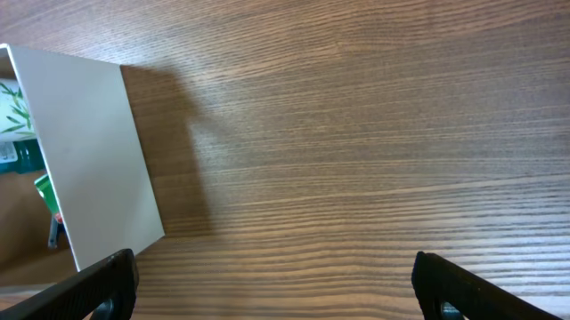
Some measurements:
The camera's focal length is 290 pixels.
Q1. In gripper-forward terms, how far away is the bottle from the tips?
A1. Around 19.1 centimeters

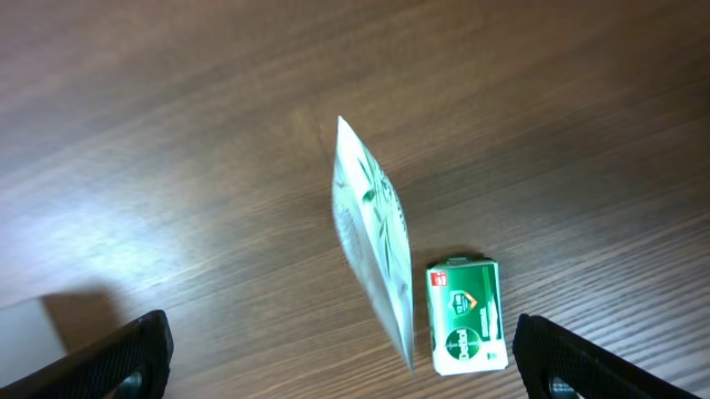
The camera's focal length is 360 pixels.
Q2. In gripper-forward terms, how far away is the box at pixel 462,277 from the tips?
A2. Around 16.4 centimeters

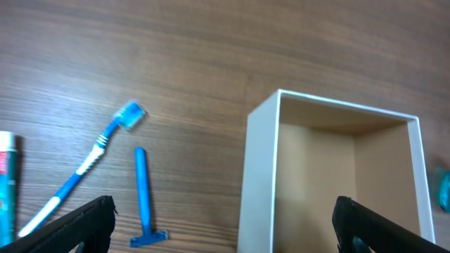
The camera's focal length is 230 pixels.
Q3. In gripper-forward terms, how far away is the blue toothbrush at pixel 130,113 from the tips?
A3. Around 19.6 centimeters

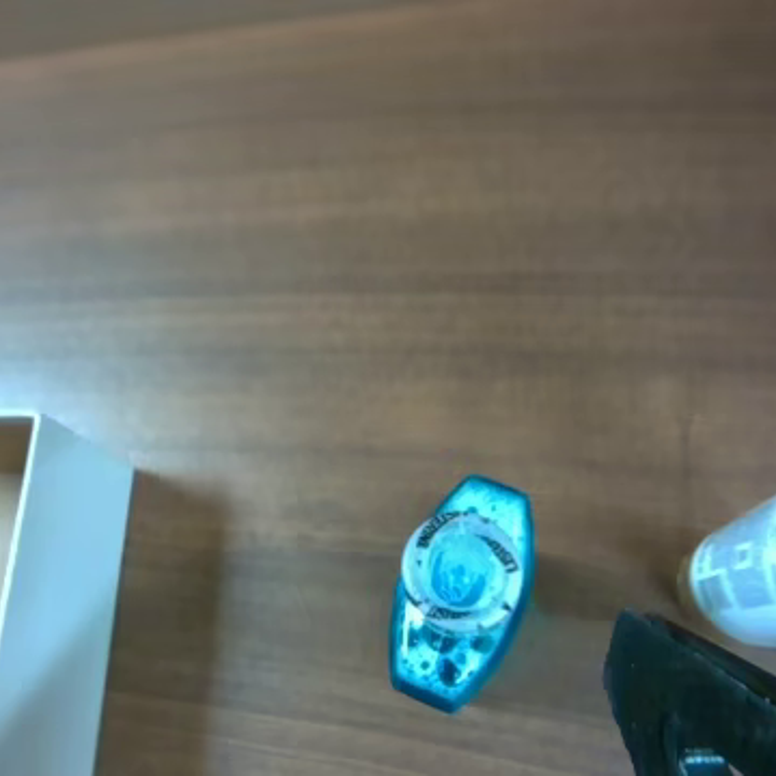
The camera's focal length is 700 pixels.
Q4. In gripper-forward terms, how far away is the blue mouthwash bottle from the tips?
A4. Around 7.8 centimeters

